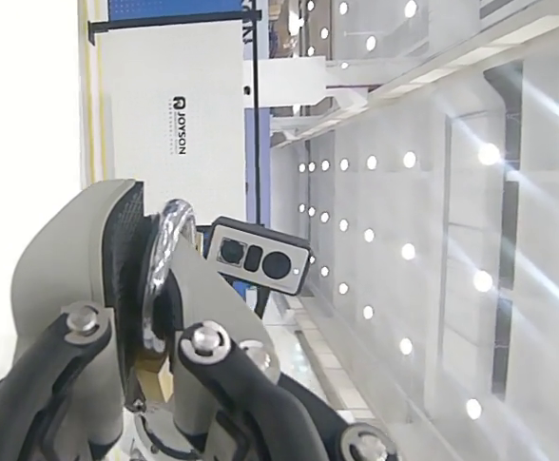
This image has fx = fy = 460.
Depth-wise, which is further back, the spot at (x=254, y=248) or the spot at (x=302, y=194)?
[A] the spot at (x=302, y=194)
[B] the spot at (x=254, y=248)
A
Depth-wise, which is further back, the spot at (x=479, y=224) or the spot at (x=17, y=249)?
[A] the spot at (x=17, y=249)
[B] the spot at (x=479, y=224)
B
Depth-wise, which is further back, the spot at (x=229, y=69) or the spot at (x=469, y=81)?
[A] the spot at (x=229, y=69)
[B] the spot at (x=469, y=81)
B
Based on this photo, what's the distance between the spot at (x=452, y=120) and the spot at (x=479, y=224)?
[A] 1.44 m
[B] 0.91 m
A
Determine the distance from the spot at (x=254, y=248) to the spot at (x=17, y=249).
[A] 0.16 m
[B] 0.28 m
B
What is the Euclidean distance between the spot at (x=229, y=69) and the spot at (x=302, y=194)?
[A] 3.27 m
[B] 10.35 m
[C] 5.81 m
C
